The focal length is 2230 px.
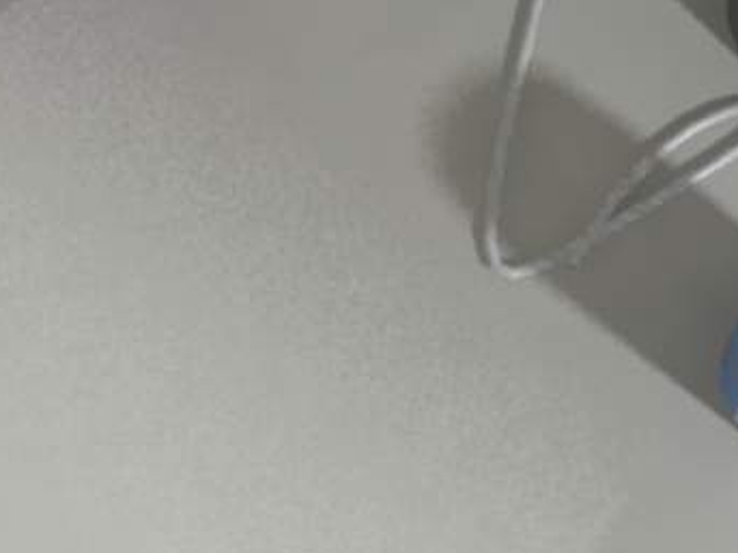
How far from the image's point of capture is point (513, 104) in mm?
1046

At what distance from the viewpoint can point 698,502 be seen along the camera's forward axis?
3.320ft

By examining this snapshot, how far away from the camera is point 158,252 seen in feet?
3.413

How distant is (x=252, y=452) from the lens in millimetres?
1020

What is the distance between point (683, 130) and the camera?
3.420 feet

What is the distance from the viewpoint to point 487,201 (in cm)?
103.8

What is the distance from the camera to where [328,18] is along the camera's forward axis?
1.063 meters
